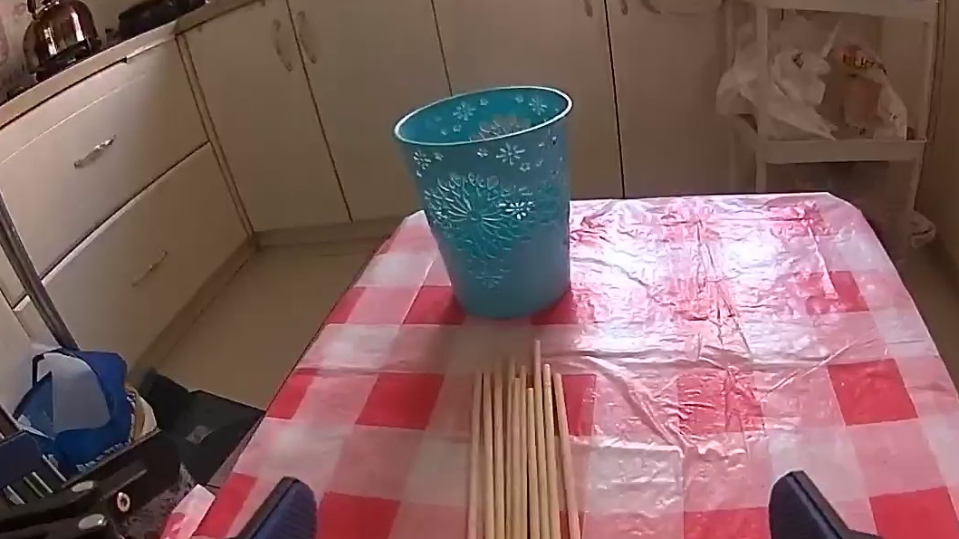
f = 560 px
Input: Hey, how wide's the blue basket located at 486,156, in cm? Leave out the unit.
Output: 11.0
